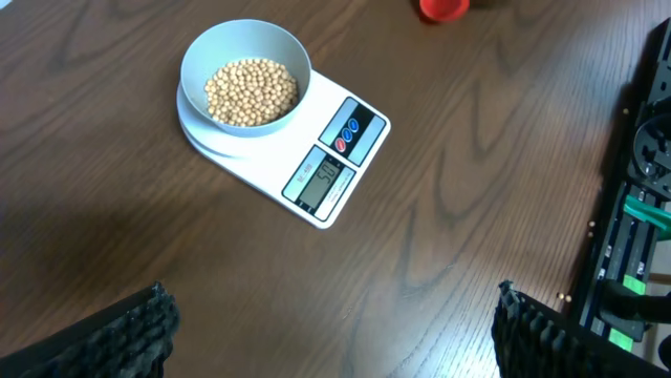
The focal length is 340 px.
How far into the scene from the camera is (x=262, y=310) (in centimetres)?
33.4

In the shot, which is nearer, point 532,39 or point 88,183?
point 88,183

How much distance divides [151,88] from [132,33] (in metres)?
0.08

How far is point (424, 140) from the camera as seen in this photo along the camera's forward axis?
0.41 metres

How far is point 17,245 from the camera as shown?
1.068 feet

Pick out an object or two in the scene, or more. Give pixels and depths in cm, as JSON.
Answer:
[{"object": "scale", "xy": [334, 158], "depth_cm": 37.3}, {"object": "bowl", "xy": [246, 47], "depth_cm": 35.8}]

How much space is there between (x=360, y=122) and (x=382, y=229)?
12.3 centimetres

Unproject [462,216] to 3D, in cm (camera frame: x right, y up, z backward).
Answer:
(14.2, -3.1, -39.0)

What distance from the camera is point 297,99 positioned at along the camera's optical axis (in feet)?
1.16

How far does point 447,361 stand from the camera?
0.34 m

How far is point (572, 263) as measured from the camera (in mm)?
390

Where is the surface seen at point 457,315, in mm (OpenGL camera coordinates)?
(125, -132, -356)

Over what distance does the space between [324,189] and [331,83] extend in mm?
128

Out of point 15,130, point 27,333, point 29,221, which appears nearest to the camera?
point 27,333

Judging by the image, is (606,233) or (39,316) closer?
(39,316)

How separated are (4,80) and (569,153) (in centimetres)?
67.3

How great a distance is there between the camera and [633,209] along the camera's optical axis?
39.4cm

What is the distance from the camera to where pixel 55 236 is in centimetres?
33.2
